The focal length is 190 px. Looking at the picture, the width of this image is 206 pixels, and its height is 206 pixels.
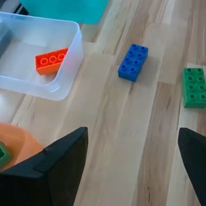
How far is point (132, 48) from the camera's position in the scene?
322mm

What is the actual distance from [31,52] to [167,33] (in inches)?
10.53

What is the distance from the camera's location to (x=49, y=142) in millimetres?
293

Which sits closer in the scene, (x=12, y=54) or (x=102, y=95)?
(x=102, y=95)

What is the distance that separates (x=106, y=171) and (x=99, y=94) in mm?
124

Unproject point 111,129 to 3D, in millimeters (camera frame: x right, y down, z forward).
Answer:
(13, 40, 285)

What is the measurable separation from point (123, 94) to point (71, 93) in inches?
3.53

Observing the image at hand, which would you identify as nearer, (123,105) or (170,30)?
(123,105)

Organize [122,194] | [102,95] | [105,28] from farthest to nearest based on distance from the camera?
[105,28] > [102,95] > [122,194]

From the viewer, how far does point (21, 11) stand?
42.0cm

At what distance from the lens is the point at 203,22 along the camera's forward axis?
34.7 cm

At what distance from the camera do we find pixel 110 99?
0.307 m

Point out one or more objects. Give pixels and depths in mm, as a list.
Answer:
- red-orange block [51,60]: 340 mm

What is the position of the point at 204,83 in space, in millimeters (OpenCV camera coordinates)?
(156, -29, 271)

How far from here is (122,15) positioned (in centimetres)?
38.9

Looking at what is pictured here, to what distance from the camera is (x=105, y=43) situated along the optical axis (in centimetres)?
36.2

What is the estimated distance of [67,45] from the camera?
363 millimetres

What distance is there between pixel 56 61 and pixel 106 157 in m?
0.187
